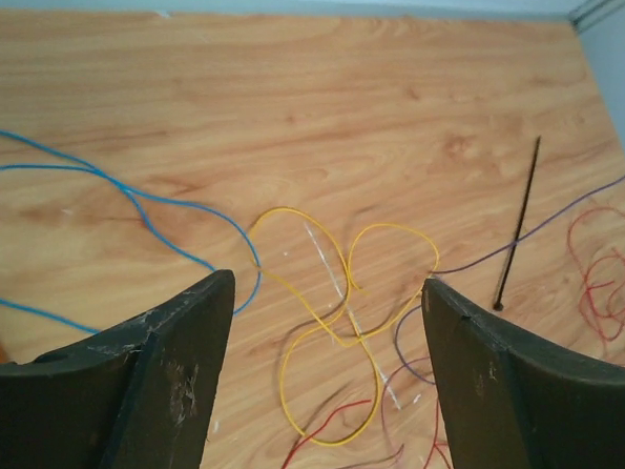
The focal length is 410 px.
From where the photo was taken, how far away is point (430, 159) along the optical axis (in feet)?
1.333

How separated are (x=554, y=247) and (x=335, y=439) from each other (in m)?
0.345

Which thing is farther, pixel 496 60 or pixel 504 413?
pixel 496 60

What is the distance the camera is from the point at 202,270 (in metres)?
0.282

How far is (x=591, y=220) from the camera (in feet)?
1.705

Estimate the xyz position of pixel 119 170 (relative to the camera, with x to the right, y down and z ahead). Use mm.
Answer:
(-127, -42, 272)

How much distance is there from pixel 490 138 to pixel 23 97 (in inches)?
16.99

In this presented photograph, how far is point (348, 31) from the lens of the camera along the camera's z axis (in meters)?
0.393

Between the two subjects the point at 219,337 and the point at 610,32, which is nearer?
the point at 219,337

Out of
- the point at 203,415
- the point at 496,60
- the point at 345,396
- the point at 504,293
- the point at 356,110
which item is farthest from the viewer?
the point at 496,60

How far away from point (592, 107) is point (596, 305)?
0.995 ft

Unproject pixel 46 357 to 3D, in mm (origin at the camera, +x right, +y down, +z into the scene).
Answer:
(-49, 22, 76)

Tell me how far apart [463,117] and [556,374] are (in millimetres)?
432

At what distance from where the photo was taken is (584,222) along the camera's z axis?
20.10 inches

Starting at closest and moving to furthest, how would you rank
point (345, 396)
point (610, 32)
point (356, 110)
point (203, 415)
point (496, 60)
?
1. point (203, 415)
2. point (345, 396)
3. point (356, 110)
4. point (496, 60)
5. point (610, 32)

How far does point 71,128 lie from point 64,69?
0.135 feet

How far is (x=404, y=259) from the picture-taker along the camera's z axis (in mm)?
364

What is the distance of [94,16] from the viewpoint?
0.286 m

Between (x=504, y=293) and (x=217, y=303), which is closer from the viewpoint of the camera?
(x=217, y=303)

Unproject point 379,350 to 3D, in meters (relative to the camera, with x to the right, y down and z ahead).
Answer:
(0.055, 0.094, 0.331)

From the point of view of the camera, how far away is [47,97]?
262 millimetres

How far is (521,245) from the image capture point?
1.451 feet

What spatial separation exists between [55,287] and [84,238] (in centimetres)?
3.3
